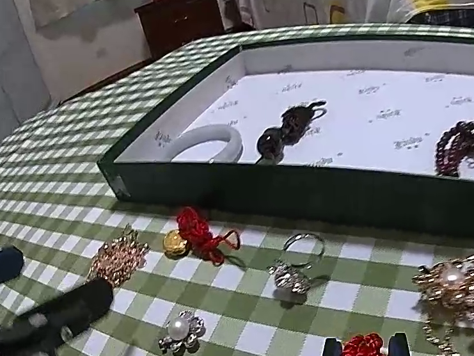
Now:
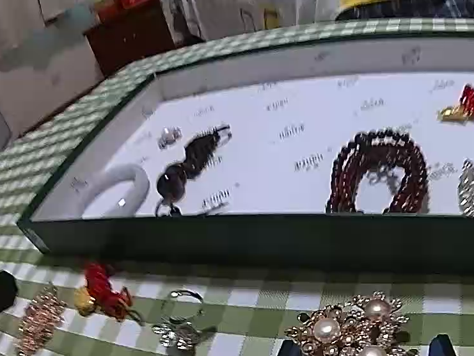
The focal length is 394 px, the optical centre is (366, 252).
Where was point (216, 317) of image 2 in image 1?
[328, 266]
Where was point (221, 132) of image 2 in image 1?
[315, 106]
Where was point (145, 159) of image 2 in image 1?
[235, 123]
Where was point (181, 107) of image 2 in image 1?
[265, 81]
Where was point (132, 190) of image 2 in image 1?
[226, 148]
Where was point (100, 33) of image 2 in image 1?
[151, 12]
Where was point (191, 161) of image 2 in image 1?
[290, 127]
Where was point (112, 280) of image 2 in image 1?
[209, 226]
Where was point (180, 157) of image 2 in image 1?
[277, 123]
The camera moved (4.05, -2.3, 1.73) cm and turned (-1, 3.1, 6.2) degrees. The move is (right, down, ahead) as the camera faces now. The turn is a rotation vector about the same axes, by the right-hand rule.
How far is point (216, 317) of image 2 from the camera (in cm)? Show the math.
Match in image 1: (328, 266)
Lens distortion: too large to triangulate
Estimated depth ≈ 16.7 cm
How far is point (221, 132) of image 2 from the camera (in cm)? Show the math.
Match in image 1: (315, 106)
Lens distortion: too large to triangulate
Estimated depth ≈ 27.4 cm
